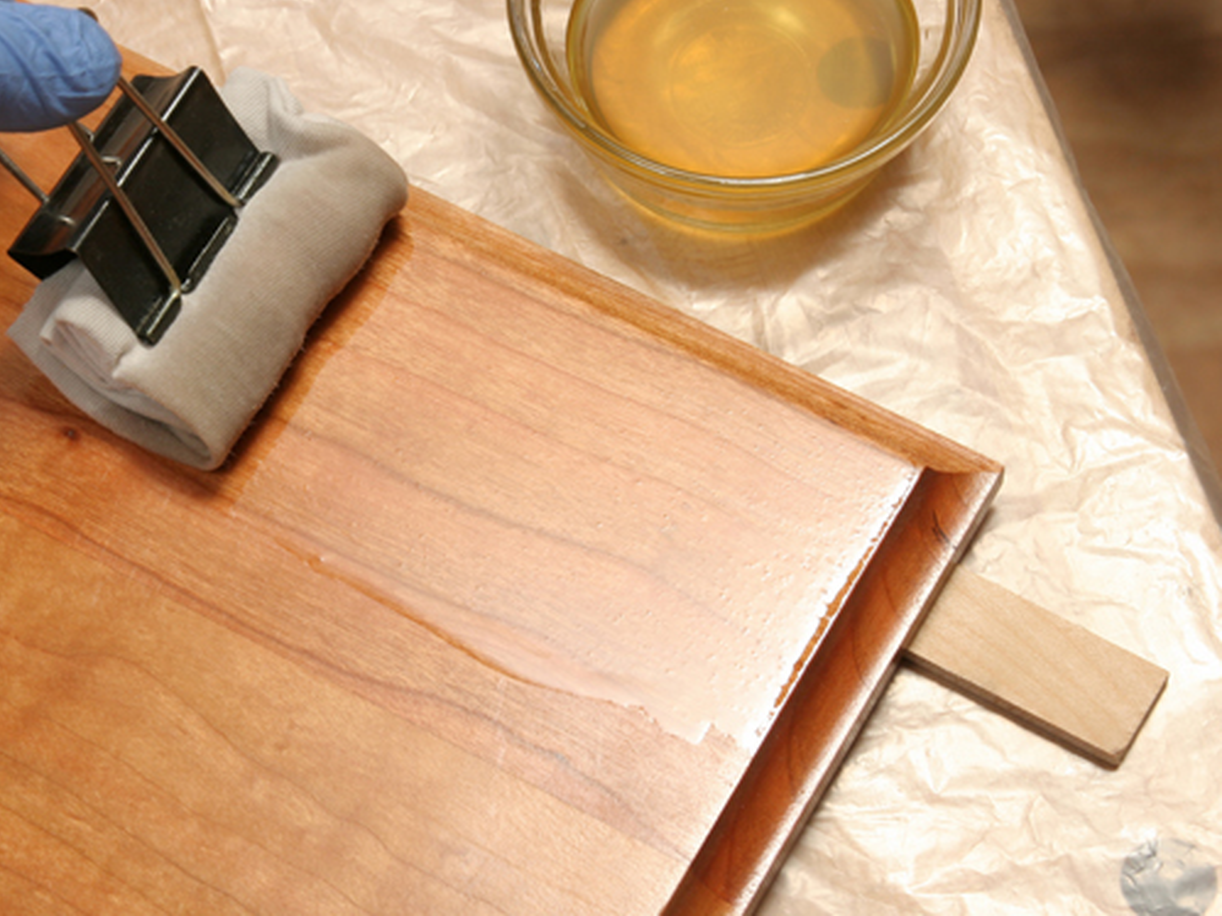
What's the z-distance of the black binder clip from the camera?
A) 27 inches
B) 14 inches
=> B)
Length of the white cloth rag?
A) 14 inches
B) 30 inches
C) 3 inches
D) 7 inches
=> C)
